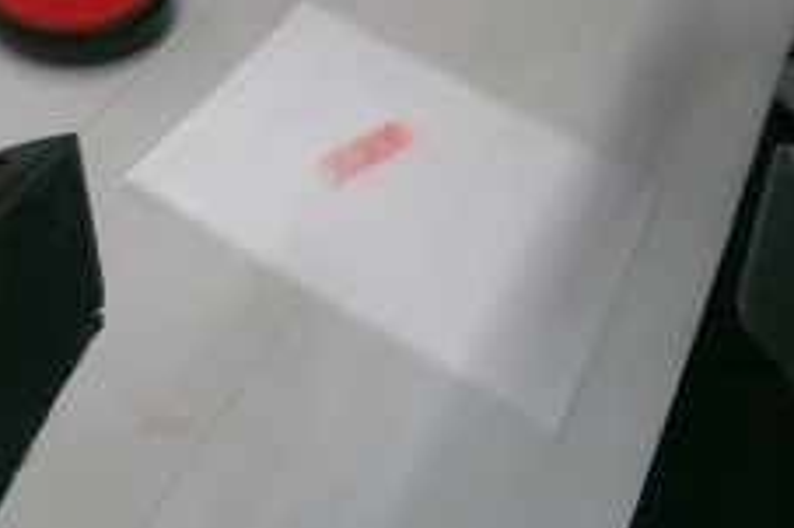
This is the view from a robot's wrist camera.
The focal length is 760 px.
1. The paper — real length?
I'd put the paper at 14.8 centimeters.
